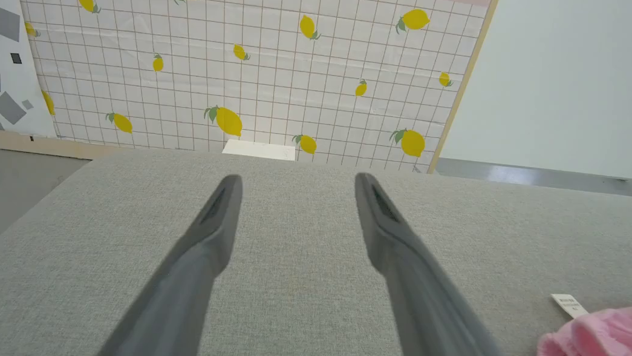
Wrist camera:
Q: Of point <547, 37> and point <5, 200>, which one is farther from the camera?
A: Point <547, 37>
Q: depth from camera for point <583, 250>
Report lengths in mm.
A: About 351 mm
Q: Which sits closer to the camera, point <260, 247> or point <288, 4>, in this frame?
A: Point <260, 247>
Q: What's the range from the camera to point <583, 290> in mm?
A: About 296 mm
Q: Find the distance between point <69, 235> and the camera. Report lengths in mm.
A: About 258 mm
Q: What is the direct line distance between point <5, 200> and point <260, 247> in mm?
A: About 967 mm
